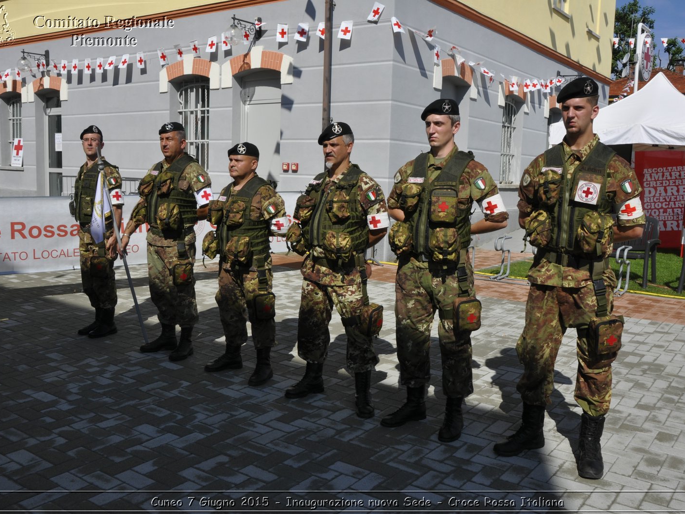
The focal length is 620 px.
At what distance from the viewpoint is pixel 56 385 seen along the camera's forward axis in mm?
5203

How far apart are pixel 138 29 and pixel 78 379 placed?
11.8m

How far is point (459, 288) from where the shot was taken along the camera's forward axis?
4188mm

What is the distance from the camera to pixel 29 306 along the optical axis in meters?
7.98

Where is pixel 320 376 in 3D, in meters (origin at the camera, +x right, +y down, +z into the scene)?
(-0.18, 0.98, 5.09)

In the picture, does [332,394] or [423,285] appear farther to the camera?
[332,394]

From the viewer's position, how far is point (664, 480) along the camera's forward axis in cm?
377

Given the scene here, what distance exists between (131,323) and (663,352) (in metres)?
5.97

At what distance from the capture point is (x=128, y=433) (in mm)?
4305

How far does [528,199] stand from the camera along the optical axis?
13.7ft

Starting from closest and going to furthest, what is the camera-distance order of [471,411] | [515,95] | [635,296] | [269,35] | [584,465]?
[584,465]
[471,411]
[635,296]
[269,35]
[515,95]

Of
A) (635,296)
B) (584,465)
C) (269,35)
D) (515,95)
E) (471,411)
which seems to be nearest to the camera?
(584,465)

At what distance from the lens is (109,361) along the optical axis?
5.83m

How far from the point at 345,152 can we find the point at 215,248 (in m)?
1.48

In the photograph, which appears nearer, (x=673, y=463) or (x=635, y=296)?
(x=673, y=463)

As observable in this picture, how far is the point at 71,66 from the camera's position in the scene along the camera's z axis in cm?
1610

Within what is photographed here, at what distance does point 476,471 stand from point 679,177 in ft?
49.0

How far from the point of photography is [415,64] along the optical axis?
11.7 metres

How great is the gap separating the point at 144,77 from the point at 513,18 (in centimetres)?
902

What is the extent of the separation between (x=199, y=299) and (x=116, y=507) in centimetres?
529

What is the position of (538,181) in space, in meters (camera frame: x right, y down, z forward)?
(1.29, -0.50, 4.03)

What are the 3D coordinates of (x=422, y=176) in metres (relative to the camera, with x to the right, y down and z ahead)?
(0.56, -0.56, 4.32)

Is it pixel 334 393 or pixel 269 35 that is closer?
pixel 334 393
